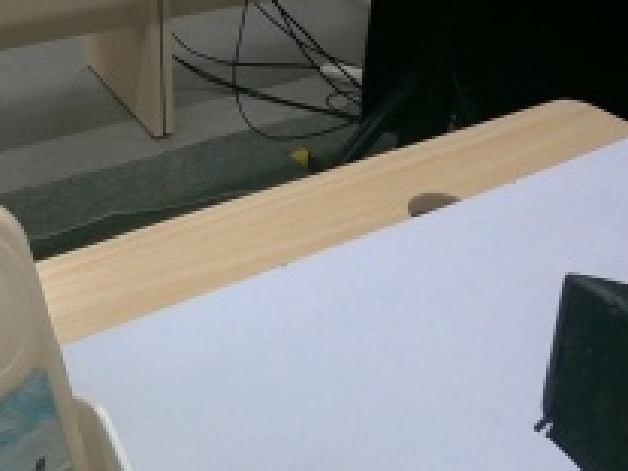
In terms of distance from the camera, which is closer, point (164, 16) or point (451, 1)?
point (451, 1)

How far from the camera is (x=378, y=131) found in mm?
1560

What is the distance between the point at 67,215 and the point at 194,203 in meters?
0.31

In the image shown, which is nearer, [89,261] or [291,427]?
[291,427]

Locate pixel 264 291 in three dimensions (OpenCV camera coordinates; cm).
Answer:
(-3.1, 3.3, 39.2)

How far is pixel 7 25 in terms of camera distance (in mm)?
1426

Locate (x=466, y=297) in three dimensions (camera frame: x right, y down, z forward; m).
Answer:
(0.088, 0.037, 0.408)

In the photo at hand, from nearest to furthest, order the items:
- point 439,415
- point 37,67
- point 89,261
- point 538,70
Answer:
point 439,415
point 89,261
point 538,70
point 37,67

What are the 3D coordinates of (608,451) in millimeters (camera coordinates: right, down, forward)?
(38, 29, 92)

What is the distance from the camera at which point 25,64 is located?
212.9 cm

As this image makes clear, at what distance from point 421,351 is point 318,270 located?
0.08 metres

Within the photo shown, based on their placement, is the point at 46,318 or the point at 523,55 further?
the point at 523,55

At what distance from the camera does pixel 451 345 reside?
1.231ft

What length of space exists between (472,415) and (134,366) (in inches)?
6.81

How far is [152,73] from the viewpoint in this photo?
170.2 cm

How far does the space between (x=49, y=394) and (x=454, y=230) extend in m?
0.33

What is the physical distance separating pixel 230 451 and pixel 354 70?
189.6 centimetres

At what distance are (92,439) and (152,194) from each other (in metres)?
1.44

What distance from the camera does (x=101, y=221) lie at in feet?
4.91

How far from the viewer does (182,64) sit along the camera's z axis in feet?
7.11

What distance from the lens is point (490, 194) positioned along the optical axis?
1.635 ft

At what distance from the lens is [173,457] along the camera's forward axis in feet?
0.97

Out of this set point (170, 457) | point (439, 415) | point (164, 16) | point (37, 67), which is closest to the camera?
point (170, 457)
